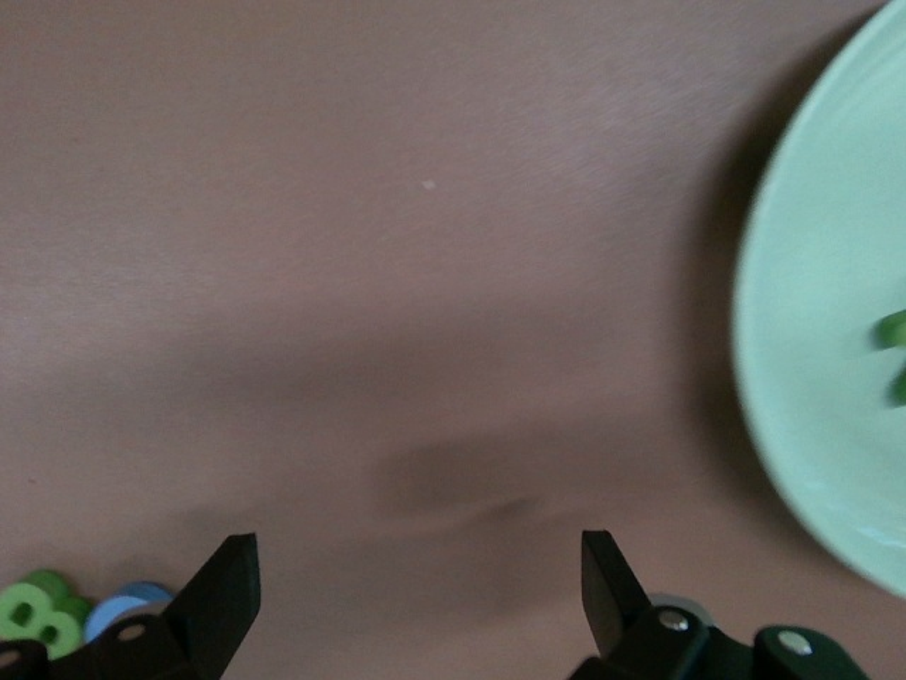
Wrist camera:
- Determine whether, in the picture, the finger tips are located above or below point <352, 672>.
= above
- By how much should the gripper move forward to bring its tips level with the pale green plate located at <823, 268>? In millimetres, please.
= 10
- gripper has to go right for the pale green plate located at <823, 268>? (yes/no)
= yes
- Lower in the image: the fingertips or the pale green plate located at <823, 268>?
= the fingertips
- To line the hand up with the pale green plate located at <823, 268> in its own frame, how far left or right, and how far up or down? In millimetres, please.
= right: 123; up: 81
